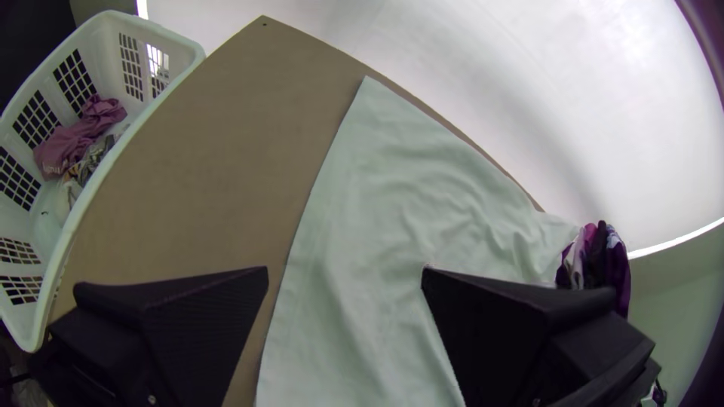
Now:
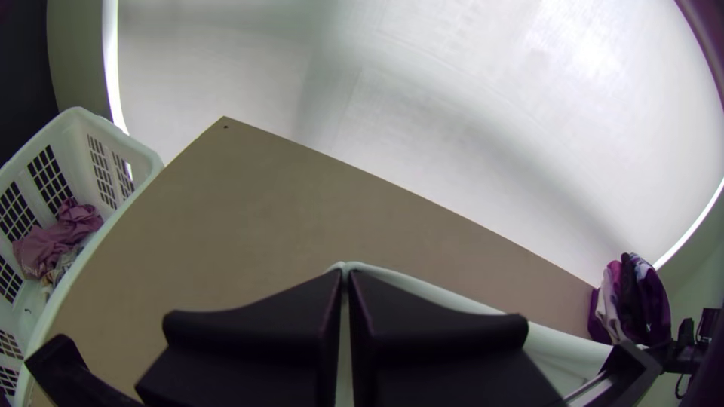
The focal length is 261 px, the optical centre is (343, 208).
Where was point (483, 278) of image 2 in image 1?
[469, 188]
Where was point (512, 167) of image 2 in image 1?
[514, 105]
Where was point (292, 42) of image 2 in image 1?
out of view
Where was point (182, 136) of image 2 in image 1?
[214, 31]
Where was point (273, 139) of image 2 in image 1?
[307, 39]
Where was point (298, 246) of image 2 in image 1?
[323, 127]
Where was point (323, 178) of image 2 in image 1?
[349, 77]
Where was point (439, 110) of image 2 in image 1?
[458, 41]
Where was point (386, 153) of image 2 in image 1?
[405, 66]
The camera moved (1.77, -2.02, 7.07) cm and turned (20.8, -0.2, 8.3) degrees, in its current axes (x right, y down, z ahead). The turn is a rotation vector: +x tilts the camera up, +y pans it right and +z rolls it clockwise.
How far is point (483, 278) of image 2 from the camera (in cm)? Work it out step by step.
In image 1: (469, 188)
Lens distortion: too large to triangulate
Depth by eye: about 33.8 cm
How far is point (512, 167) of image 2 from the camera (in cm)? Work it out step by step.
In image 1: (514, 105)
Lens distortion: too large to triangulate
Depth by eye: about 39.7 cm
